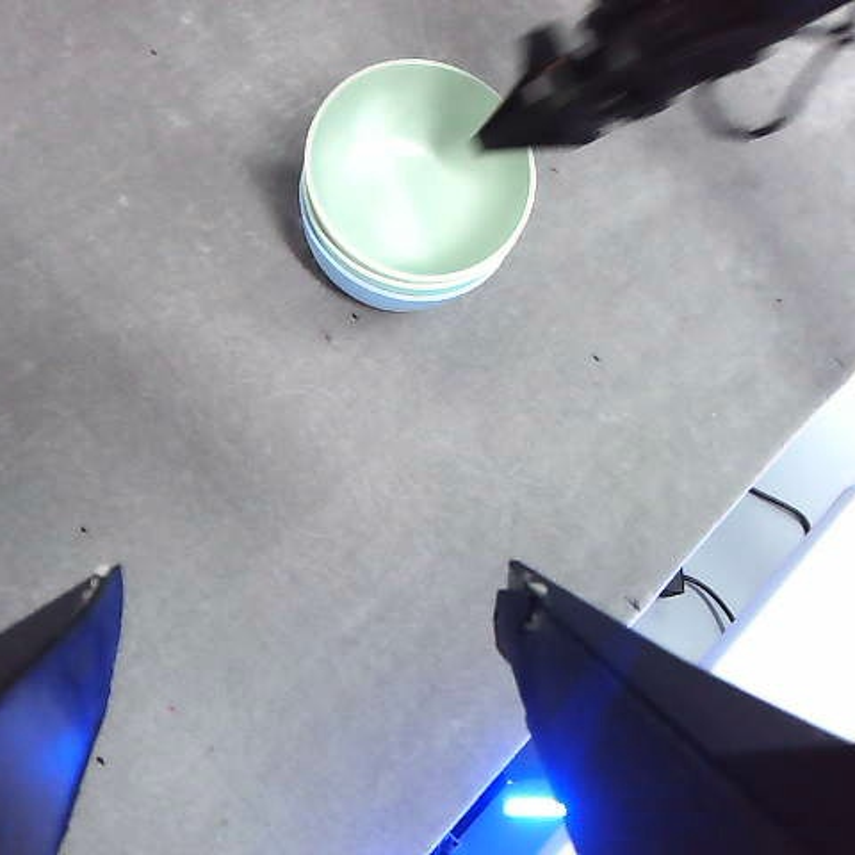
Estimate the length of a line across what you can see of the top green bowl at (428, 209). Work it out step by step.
Actual size ≈ 13.8 cm
Opposite edges: (305, 171), (533, 171)
Size in pixels = 533 − 305 = 228 px
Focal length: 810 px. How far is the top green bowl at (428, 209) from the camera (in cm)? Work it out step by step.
Depth = focal length × actual size / size in pixels = 810 × 13.8 / 228 = 49.0 cm
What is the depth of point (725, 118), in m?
0.631
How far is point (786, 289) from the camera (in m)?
0.585
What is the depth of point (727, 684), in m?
0.080
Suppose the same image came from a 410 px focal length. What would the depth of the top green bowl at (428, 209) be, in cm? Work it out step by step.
Depth = focal length × actual size / size in pixels = 410 × 13.8 / 228 = 24.8 cm
